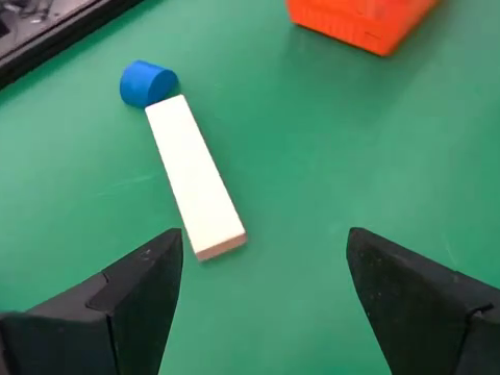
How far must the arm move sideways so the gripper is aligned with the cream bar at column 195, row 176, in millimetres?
Left 34 mm
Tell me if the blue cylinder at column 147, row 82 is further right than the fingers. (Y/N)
N
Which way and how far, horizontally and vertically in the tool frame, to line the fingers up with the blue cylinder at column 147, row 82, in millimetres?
Left 75 mm; up 45 mm
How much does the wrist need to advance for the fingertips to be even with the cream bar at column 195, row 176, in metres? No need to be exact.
0.10 m
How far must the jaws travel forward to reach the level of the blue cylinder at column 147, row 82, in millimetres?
165 mm
